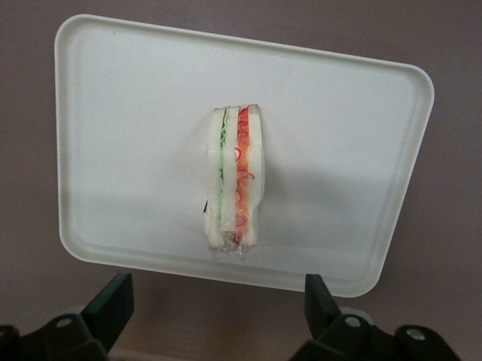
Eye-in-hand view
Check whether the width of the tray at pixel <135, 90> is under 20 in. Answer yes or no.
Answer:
yes
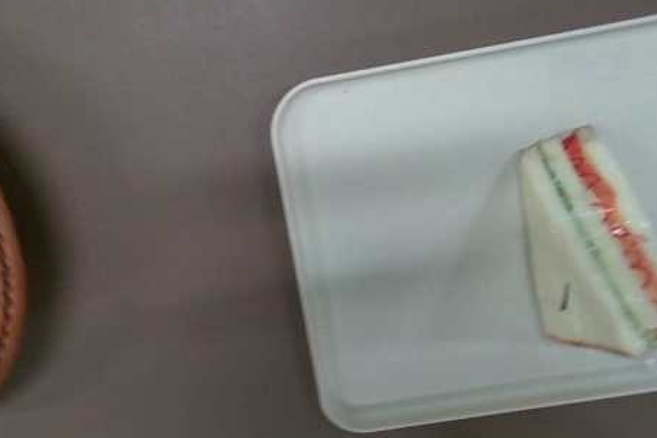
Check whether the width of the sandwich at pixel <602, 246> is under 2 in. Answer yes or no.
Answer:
no
